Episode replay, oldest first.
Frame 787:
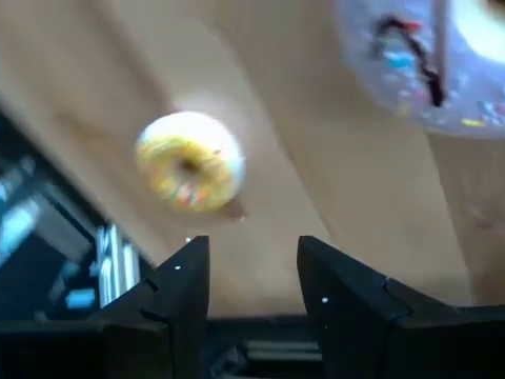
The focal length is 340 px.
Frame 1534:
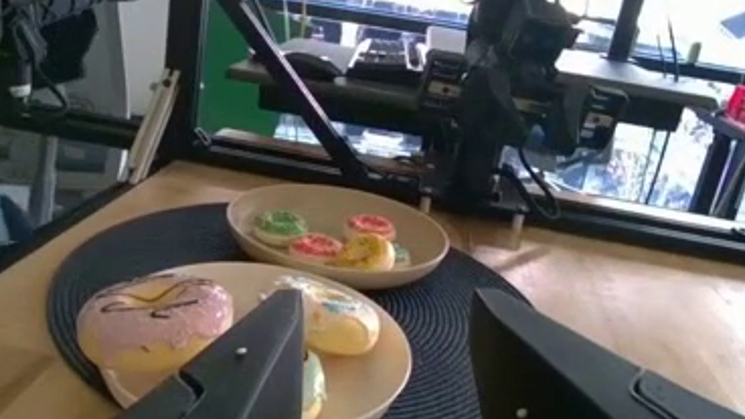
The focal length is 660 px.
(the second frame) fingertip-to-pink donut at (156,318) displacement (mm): left 103; down 119; forward 201
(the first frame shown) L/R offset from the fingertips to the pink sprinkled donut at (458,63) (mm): right 48
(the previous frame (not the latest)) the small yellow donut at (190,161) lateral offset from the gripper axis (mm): left 28
